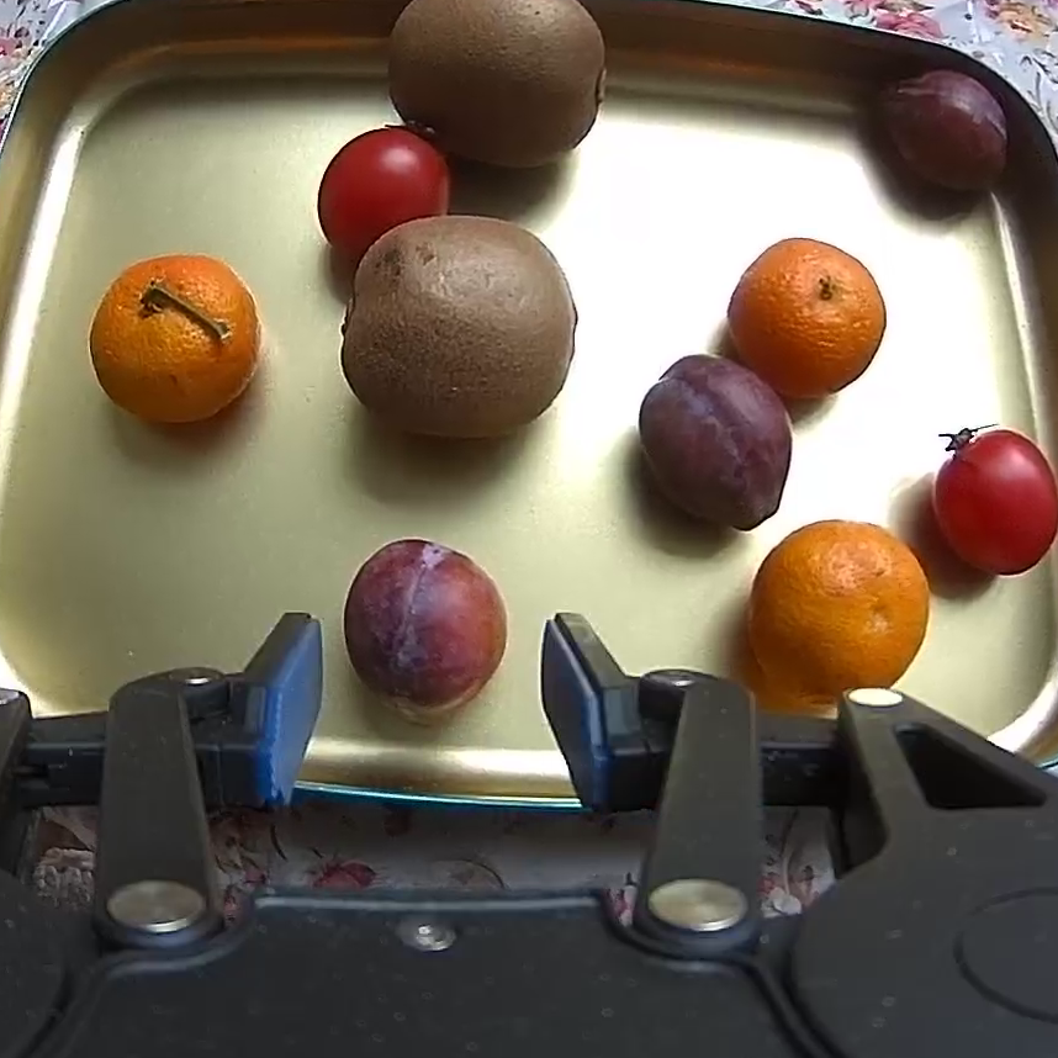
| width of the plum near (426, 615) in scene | 3.8 centimeters |
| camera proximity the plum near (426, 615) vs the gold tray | the plum |
